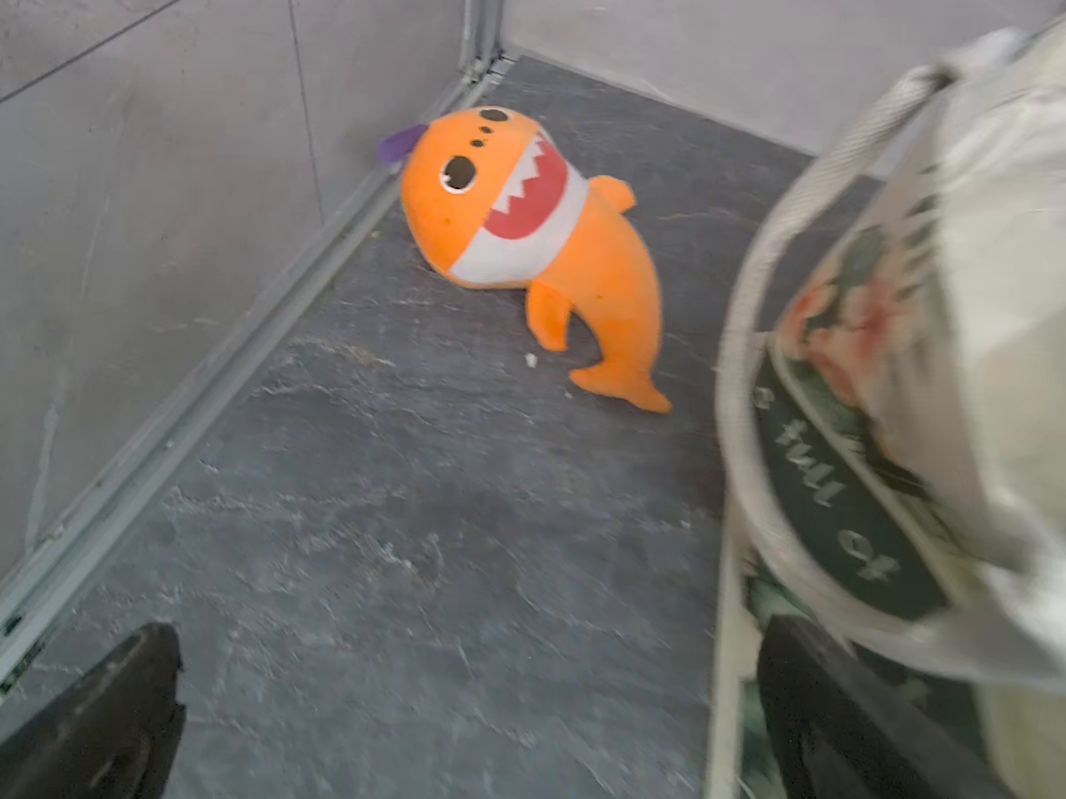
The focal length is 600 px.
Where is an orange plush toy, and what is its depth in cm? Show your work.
Pixel: (513, 223)
Opposite edges: (411, 130), (661, 333)
Size in pixels = sqrt((661 - 411)^2 + (333 - 130)^2) = 322 px
Physical size: about 20.6 cm
Distance from the camera = focal length * physical size / size in pixels = 600 * 20.6 / 322 = 38.4 cm
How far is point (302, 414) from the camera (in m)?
0.375
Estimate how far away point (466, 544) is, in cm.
33.5
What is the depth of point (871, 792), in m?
0.067
